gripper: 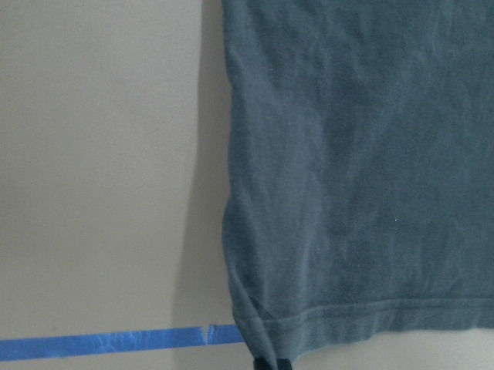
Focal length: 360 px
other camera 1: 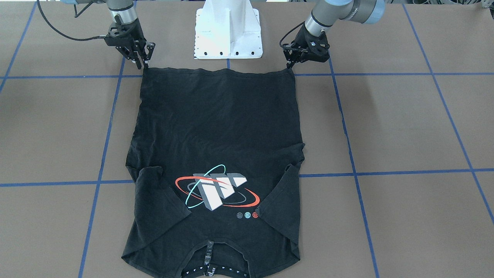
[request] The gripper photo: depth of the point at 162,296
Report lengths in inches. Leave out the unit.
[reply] 7.1
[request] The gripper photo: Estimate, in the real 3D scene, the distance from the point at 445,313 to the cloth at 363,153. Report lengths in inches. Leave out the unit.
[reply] 4.6
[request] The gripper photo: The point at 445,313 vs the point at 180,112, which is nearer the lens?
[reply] point at 180,112
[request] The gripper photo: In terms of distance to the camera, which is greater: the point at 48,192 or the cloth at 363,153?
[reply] cloth at 363,153
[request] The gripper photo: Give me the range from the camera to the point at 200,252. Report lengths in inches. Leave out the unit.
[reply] 7.2
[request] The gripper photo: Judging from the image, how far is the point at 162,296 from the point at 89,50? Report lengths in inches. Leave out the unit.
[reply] 4.8
